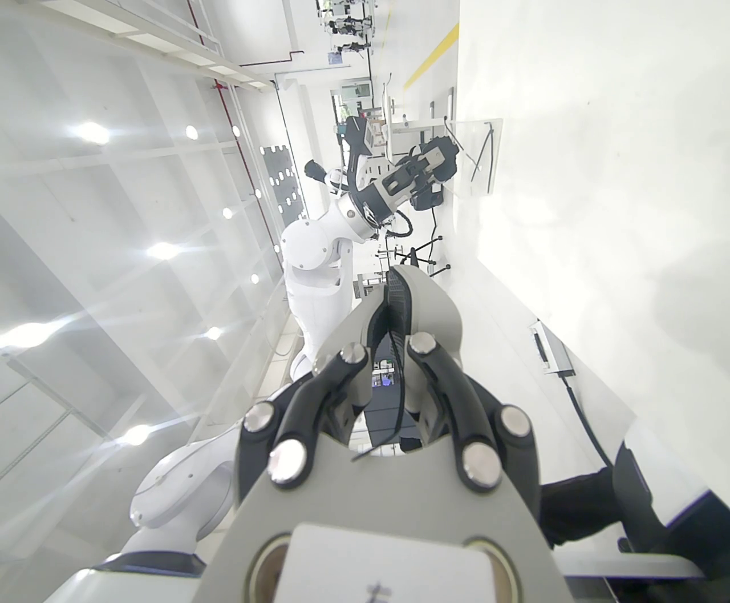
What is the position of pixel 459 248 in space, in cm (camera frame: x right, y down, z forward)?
(73.3, -34.0, 255.1)

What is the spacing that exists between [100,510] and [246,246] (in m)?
4.876

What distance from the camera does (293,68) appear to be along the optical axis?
6.010 meters

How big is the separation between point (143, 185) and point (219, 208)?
4.697 feet

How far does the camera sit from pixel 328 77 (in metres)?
6.077

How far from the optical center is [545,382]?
1383 millimetres

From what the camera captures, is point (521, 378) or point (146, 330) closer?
point (521, 378)

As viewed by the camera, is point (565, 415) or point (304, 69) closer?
point (565, 415)

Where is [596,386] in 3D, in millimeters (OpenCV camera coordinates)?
(863, 430, 1044)

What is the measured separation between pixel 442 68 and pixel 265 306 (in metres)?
6.189

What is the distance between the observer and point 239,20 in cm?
555.1

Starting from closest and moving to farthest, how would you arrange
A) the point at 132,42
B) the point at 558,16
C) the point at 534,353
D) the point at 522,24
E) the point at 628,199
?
the point at 628,199 → the point at 558,16 → the point at 522,24 → the point at 534,353 → the point at 132,42

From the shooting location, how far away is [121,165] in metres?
3.952

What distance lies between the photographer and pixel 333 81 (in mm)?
6106

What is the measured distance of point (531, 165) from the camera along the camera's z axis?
0.835ft

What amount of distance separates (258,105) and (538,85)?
8.098m

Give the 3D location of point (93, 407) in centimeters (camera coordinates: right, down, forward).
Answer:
(-391.4, 167.2, 337.9)

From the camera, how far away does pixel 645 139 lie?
14.7 cm

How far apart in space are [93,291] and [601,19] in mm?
5306

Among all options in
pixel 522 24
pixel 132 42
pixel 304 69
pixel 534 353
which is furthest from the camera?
pixel 304 69

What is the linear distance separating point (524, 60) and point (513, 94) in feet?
0.093

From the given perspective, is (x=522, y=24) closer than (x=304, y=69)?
Yes

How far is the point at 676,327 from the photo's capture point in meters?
0.142
